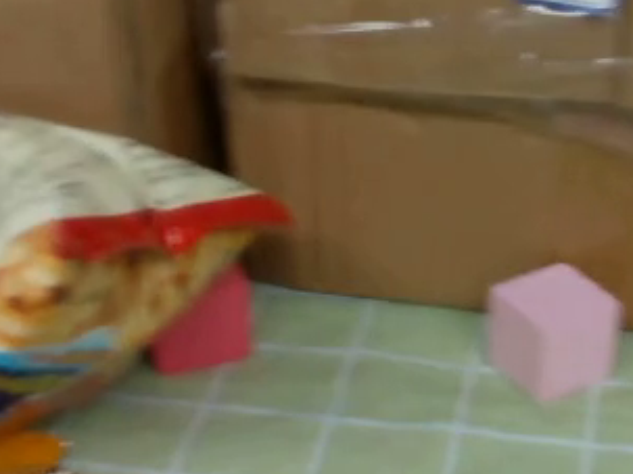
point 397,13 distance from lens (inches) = 18
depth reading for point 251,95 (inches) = 19
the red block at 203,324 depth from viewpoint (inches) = 19
